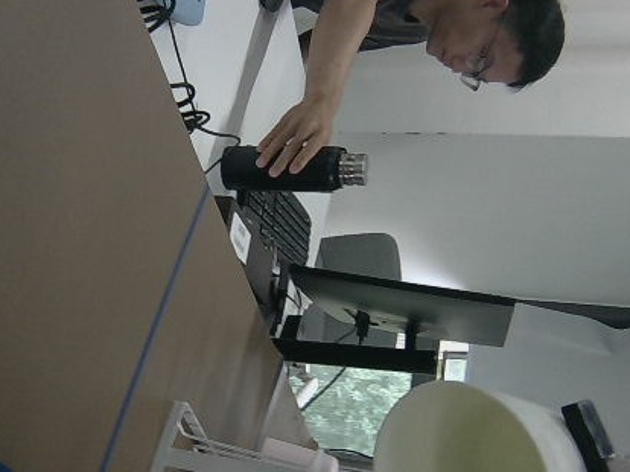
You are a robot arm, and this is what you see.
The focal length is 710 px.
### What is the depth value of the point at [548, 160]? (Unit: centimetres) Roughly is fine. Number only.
237

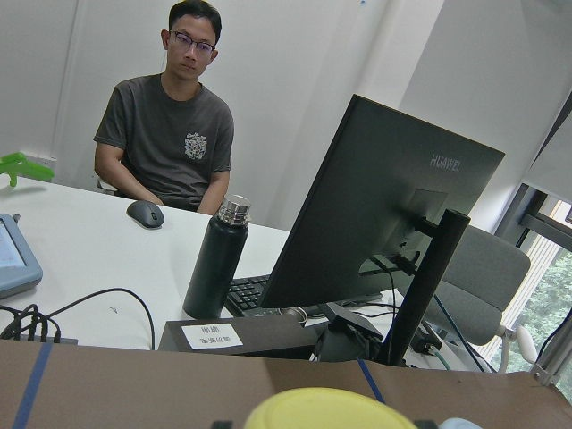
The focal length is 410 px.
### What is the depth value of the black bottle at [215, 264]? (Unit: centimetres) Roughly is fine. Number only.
69

